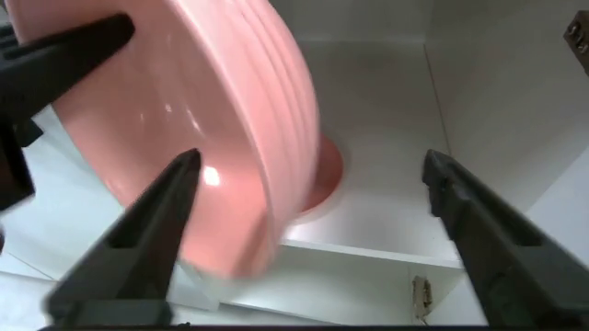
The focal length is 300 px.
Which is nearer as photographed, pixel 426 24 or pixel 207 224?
pixel 207 224

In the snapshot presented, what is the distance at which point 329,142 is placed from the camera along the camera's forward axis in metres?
0.397

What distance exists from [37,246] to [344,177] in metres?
0.465

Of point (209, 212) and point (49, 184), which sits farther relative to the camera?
point (49, 184)

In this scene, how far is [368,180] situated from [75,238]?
0.391m

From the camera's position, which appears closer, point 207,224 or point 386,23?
point 207,224

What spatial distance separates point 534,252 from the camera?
74 mm

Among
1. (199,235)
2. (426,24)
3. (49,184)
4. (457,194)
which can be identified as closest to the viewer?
(457,194)

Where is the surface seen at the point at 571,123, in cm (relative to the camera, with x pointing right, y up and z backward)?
(17.5, 2.9, -18.8)

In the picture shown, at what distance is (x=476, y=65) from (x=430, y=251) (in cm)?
22.2

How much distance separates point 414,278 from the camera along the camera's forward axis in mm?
517

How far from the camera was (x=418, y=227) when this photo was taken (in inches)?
12.99

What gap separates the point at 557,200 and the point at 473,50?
240 millimetres

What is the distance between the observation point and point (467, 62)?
1.244 ft

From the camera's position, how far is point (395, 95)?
1.565 feet

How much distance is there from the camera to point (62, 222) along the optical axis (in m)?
0.362

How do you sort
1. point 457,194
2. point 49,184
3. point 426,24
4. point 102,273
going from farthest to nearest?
1. point 426,24
2. point 49,184
3. point 457,194
4. point 102,273

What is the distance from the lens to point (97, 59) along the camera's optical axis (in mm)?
142

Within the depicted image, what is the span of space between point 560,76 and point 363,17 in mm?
451

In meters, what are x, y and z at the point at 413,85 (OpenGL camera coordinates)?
(0.195, 0.135, -0.489)

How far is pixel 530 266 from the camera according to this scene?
70mm

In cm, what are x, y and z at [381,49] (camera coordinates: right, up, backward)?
(16.7, 22.8, -56.8)

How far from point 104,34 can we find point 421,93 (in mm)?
447
